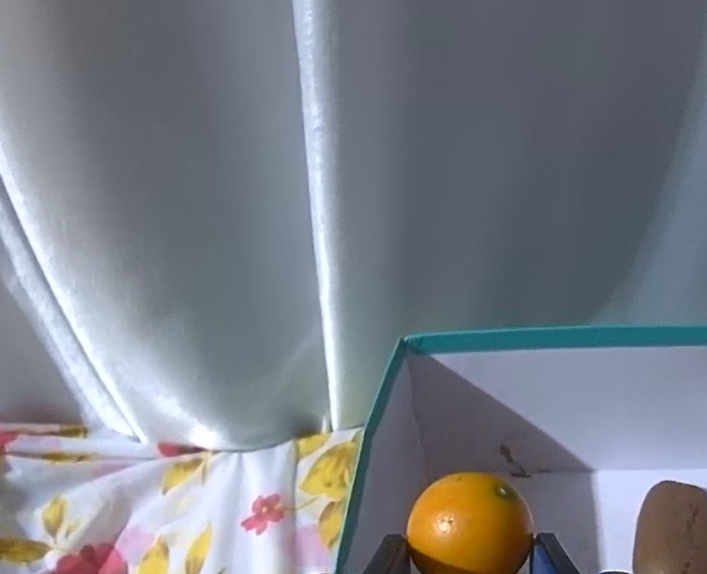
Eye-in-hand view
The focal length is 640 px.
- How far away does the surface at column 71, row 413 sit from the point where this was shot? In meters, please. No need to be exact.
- 0.43 m
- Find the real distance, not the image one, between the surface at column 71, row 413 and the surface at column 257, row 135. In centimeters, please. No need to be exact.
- 26 cm
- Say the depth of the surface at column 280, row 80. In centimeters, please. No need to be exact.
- 29 cm
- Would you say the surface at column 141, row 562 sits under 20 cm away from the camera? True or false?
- false
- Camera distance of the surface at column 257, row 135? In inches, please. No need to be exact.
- 12 in
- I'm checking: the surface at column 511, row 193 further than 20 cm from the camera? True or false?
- true
